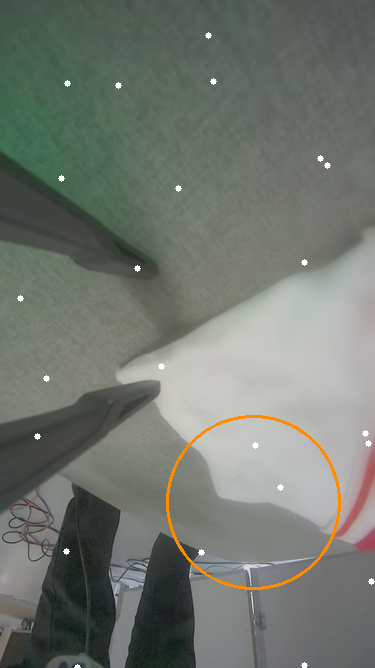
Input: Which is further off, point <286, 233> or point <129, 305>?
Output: point <129, 305>
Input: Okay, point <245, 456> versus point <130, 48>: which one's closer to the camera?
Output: point <130, 48>
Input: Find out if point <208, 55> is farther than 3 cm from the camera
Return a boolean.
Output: true
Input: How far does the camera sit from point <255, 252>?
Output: roughly 10.4 cm
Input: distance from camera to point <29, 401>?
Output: roughly 17.2 cm
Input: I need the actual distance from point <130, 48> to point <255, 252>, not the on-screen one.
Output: roughly 7.6 cm
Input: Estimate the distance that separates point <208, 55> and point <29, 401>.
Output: roughly 20.1 cm
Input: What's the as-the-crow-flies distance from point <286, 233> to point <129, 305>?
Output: roughly 7.4 cm
